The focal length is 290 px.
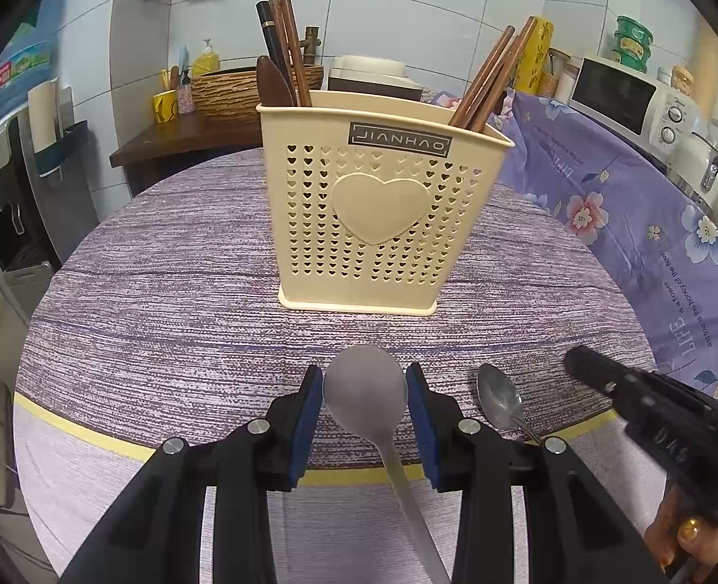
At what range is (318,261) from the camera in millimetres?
200

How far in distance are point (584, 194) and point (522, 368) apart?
0.677 meters

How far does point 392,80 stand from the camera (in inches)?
20.56

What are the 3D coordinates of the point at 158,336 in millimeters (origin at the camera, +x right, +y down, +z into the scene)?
(-161, 35, 194)

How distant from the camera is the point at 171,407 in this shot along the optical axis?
0.158m

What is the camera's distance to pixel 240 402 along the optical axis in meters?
0.172

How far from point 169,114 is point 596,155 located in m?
1.293

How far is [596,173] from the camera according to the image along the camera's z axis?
537 millimetres

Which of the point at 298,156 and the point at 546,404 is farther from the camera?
the point at 546,404

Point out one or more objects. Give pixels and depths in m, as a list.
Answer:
- purple-clothed tabletop (173, 282): 0.234 m

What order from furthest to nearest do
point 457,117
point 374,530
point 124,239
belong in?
point 124,239
point 457,117
point 374,530

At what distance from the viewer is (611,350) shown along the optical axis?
226 mm

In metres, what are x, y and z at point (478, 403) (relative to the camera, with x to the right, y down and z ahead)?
(0.087, 0.081, 0.190)

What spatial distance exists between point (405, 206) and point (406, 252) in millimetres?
38

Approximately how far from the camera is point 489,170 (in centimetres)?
14.4

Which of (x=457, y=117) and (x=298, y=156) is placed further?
(x=457, y=117)

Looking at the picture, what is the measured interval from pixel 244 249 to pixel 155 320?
113 mm

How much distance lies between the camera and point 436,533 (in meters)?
0.125
